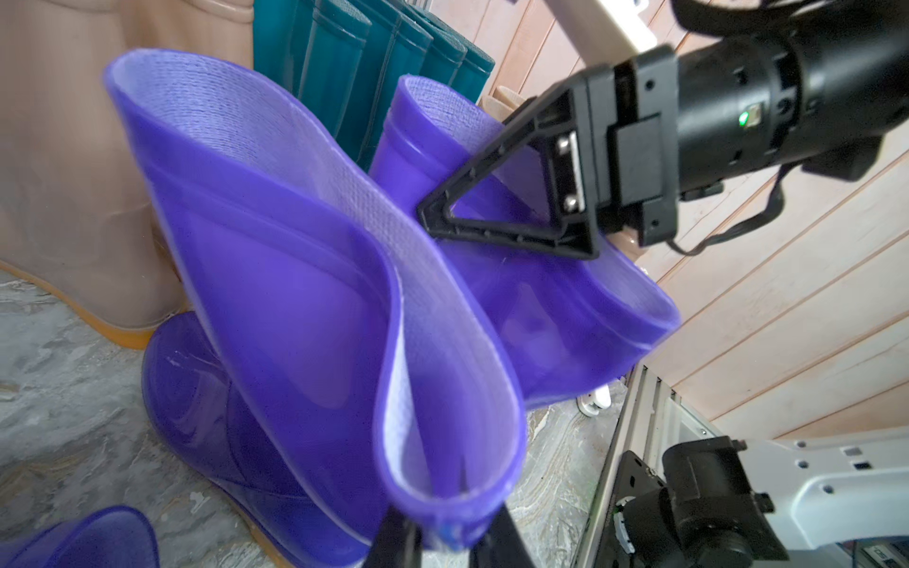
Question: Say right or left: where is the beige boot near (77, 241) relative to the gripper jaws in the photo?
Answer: left

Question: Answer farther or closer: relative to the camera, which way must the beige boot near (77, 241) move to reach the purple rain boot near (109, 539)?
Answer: closer

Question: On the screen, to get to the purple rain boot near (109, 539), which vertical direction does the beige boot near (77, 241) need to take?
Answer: down

